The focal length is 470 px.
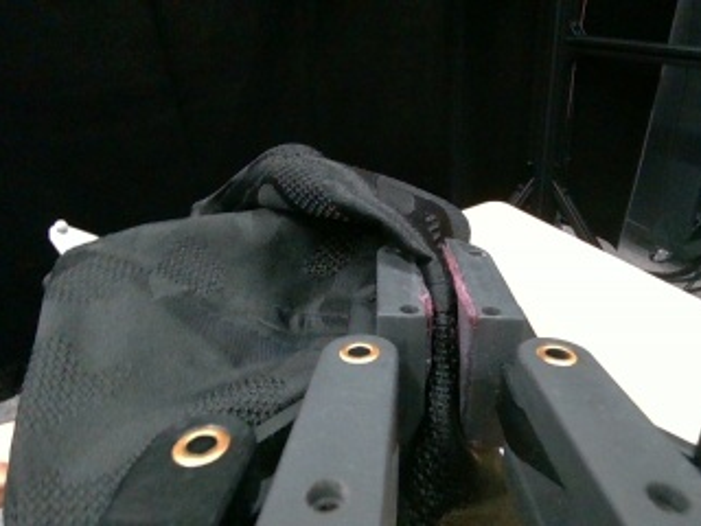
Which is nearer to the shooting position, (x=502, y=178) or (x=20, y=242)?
(x=20, y=242)

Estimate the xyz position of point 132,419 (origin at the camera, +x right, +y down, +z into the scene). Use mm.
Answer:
(-40, 29, 90)

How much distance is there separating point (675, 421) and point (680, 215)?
1.219 metres

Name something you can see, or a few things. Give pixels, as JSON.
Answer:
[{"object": "black garment", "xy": [213, 296]}]

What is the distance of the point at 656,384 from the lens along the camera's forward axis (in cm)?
37.8

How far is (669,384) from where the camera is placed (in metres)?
0.376

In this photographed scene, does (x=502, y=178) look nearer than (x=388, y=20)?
No

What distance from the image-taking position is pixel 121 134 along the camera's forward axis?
99.6cm

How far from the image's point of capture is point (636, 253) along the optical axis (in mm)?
1442

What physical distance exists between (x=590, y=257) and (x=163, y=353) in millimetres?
556

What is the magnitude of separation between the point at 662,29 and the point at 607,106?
0.214m

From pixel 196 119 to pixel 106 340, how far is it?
3.403ft

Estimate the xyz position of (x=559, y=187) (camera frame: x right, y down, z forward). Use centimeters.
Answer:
(62.9, -22.7, 137.1)

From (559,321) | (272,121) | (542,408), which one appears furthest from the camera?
(272,121)

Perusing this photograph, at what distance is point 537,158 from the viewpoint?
4.398 ft

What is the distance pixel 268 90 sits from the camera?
1.081 metres

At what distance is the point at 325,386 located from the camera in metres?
0.065

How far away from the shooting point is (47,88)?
91.6cm
